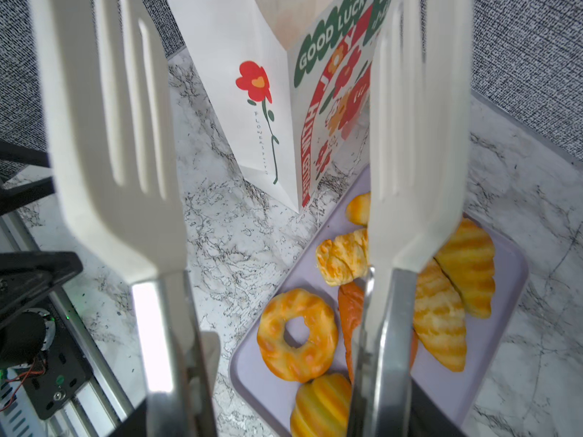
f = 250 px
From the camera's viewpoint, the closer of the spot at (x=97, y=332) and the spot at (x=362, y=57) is the spot at (x=362, y=57).
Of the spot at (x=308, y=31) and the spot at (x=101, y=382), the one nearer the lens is the spot at (x=308, y=31).
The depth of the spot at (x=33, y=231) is 15.5 inches.
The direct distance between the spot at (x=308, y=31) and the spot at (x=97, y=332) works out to 17.4 inches.
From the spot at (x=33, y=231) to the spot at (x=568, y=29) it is 33.6 inches.
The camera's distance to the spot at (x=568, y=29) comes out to 13.3 inches.
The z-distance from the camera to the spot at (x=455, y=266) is 12.8 inches.
